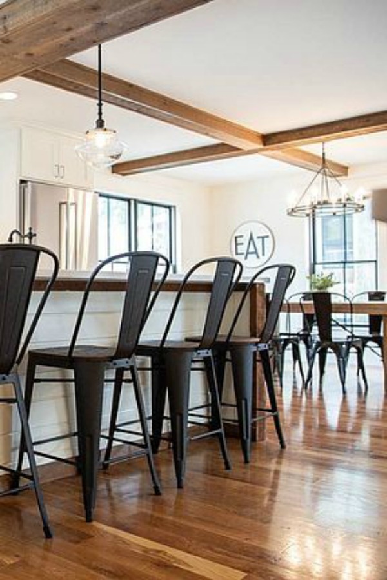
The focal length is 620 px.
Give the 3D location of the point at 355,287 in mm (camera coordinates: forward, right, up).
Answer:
(7898, 2043, 29)

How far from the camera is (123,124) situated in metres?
5.81

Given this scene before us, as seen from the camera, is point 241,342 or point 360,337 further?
point 360,337

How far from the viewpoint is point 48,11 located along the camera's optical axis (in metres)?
2.90

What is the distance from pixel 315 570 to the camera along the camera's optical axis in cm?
187

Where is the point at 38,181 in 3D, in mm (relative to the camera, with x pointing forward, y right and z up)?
(5879, -1460, 1023)

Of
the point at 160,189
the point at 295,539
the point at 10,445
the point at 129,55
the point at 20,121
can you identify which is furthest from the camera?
the point at 160,189

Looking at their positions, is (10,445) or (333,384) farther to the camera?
(333,384)

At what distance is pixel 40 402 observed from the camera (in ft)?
9.19

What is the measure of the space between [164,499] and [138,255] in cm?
99

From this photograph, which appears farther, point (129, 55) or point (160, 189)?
point (160, 189)

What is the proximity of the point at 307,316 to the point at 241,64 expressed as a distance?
308cm

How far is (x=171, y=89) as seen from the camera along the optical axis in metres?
4.82

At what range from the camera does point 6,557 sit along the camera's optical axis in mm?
1978

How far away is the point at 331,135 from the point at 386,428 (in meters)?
2.96

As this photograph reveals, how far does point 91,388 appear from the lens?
2.40m

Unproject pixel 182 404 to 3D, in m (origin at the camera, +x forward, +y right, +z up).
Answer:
(2.78, -0.05, -0.51)

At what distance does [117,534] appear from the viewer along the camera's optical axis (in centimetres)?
216

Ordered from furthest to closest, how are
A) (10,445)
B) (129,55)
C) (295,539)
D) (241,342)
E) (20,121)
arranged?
(20,121), (129,55), (241,342), (10,445), (295,539)

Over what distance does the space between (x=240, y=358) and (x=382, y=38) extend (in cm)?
222

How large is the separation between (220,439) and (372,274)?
17.3 ft

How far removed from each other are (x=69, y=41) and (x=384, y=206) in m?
5.20

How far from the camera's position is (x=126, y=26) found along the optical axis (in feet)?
9.73
